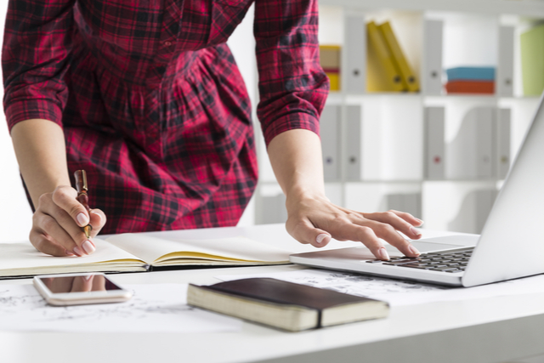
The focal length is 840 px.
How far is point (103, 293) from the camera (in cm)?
88.3
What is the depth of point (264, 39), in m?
1.548
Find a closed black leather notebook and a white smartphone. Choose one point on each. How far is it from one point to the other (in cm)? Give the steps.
Closed black leather notebook: at (284, 303), depth ≈ 79.0 cm
White smartphone: at (79, 289), depth ≈ 89.7 cm
Difference across the image ≈ 21.7 cm
Depth difference = 89.7 - 79.0 = 10.7 cm
Straight-line distance = √(difference across the image² + depth difference²) = √(21.7² + 10.7²) = 24.2 cm
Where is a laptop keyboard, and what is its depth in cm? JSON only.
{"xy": [433, 260], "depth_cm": 104.6}
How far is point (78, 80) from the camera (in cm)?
164.0
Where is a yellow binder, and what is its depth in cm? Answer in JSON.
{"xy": [399, 58], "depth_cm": 335.7}
